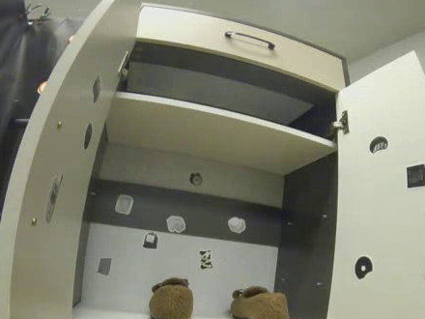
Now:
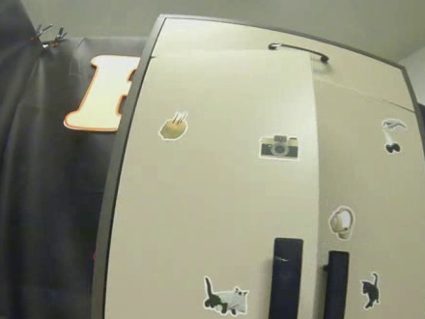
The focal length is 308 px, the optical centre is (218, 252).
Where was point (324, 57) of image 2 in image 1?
[271, 45]
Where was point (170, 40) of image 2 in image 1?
[142, 25]
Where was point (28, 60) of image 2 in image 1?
[13, 34]
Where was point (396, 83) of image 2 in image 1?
[336, 72]
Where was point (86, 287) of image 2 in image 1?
hidden
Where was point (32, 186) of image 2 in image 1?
[1, 146]
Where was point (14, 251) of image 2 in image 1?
out of view
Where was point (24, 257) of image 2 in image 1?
out of view
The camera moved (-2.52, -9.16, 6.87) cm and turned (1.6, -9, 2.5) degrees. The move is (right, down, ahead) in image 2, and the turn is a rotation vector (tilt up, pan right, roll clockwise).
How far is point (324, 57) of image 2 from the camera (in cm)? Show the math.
Same point in image 1: (271, 45)
Lens distortion: too large to triangulate
Depth by eye ≈ 45.7 cm
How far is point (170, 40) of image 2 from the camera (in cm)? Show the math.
Same point in image 1: (142, 25)
Lens distortion: too large to triangulate
Depth by eye ≈ 42.7 cm
